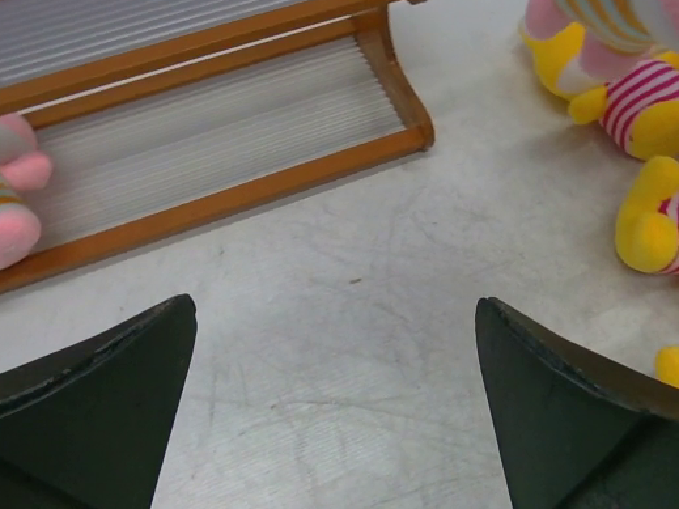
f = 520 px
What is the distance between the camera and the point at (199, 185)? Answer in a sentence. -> The point at (199, 185) lies at roughly 491 mm from the camera.
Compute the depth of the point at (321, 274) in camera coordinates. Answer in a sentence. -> The range from the camera to the point at (321, 274) is 447 mm.
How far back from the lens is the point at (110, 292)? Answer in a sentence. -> Looking through the camera, the point at (110, 292) is about 449 mm away.
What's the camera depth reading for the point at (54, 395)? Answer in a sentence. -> The image puts the point at (54, 395) at a depth of 82 mm.
